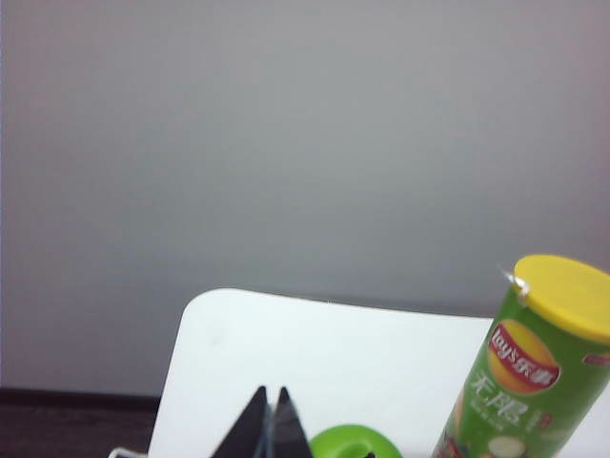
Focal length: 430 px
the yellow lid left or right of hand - Right.
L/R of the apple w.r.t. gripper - Right.
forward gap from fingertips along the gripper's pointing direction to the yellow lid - 12.2 cm.
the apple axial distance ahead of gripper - 12.0 cm.
